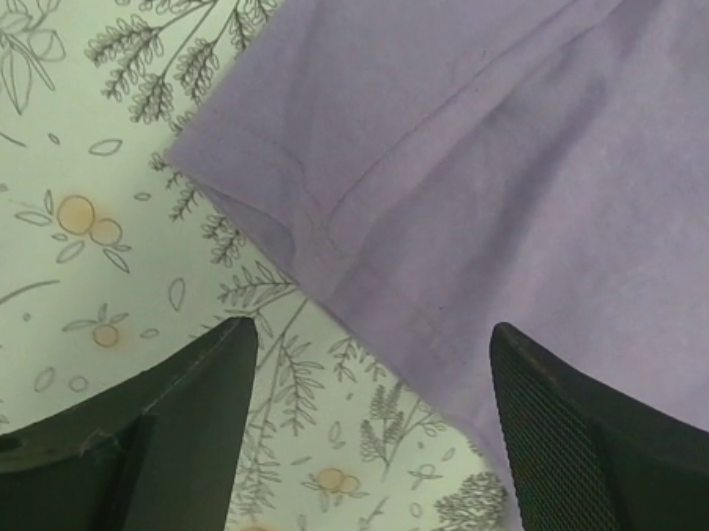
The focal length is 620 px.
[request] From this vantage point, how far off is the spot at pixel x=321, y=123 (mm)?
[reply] I'd estimate 181 mm.
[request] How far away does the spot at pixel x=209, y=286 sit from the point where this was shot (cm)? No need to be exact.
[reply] 20 cm.
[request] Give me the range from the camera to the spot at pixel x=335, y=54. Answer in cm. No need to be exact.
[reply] The camera is 17 cm from the spot at pixel x=335, y=54.
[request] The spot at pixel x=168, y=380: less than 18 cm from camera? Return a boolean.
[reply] true
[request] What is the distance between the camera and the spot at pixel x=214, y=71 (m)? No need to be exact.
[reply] The camera is 0.18 m from the spot at pixel x=214, y=71.
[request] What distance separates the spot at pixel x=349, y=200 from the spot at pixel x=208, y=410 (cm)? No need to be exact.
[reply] Close to 10 cm.
